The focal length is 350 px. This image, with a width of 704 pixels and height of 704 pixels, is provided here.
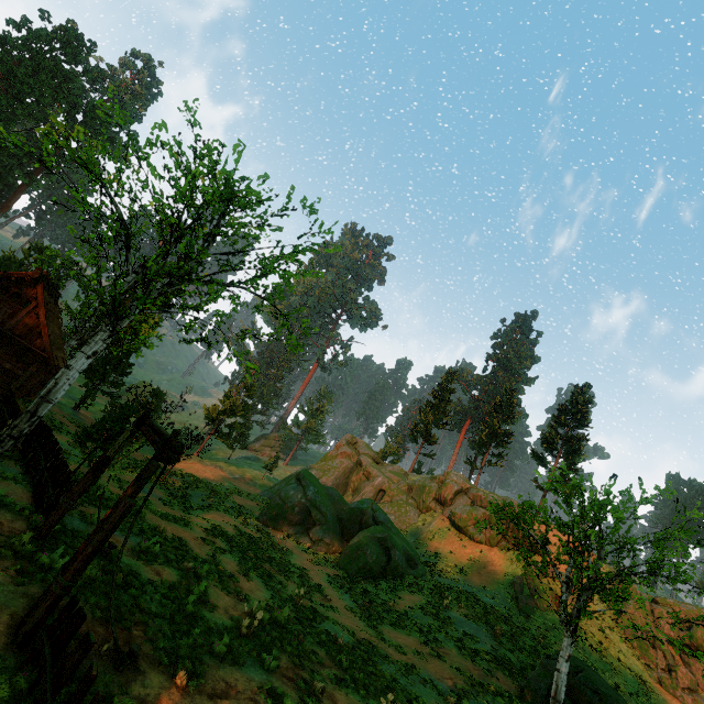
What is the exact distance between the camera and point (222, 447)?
6694 cm

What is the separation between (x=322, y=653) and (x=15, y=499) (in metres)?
10.4

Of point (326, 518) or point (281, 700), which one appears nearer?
point (281, 700)

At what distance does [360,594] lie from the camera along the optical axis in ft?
68.3

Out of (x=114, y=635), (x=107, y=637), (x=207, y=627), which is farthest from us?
(x=207, y=627)

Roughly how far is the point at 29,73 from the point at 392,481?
7816cm

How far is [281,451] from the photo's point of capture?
233 ft

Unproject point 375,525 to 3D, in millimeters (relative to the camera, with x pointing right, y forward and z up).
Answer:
(1798, 26766, -13174)

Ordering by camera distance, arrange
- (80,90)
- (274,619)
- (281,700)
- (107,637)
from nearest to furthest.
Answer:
(107,637) → (281,700) → (274,619) → (80,90)

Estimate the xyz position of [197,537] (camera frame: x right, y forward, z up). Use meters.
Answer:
(-7.05, 16.06, -8.46)

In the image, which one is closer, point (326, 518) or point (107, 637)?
point (107, 637)

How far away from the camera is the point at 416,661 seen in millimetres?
14883

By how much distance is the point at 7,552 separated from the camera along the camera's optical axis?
7375 millimetres

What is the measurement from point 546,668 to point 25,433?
23306mm

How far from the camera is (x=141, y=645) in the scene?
7207mm

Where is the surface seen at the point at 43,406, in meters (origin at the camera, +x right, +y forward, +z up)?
(-11.72, 13.38, -2.07)

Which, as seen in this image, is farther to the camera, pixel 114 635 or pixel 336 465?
pixel 336 465

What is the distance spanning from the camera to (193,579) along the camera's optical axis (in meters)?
11.3

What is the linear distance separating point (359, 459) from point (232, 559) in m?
29.4

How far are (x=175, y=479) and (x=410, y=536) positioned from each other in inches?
858

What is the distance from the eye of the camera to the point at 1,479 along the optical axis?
10602mm

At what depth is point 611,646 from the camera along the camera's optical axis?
75.2 ft

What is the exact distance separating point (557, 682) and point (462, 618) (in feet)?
25.8
